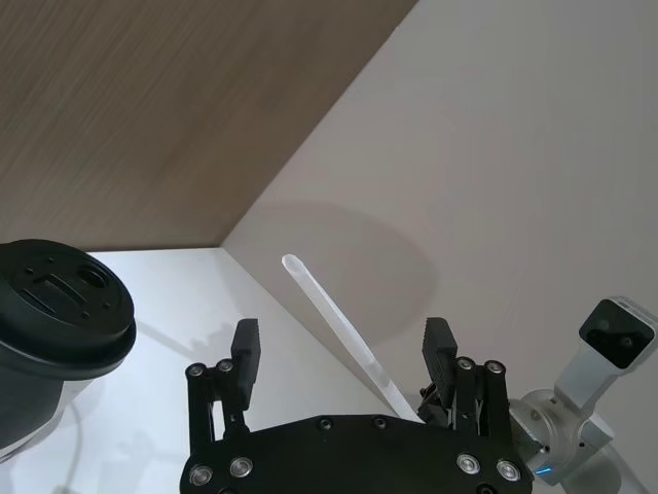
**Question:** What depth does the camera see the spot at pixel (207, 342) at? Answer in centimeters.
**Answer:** 48 cm

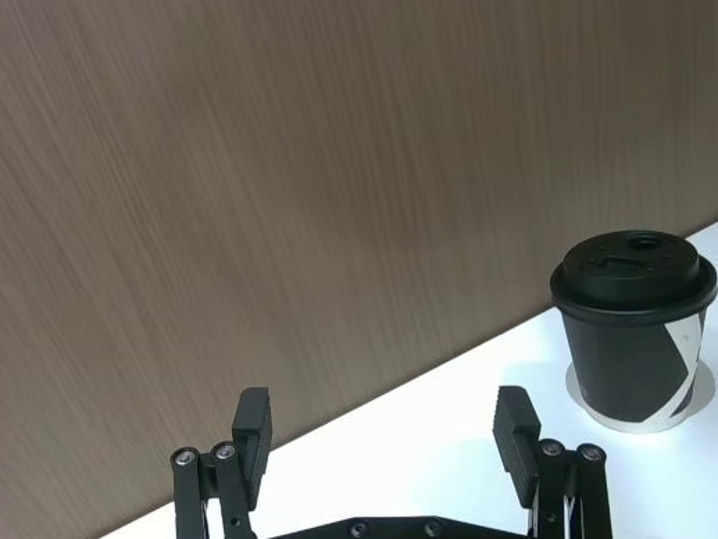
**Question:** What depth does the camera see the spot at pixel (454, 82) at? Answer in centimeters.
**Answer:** 40 cm

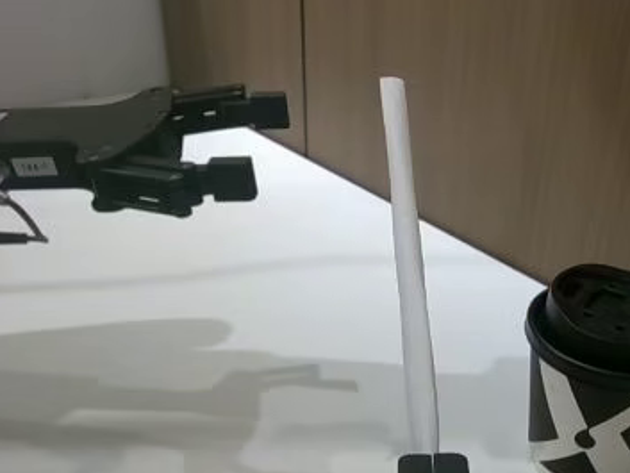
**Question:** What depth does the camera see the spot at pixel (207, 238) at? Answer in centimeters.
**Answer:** 65 cm

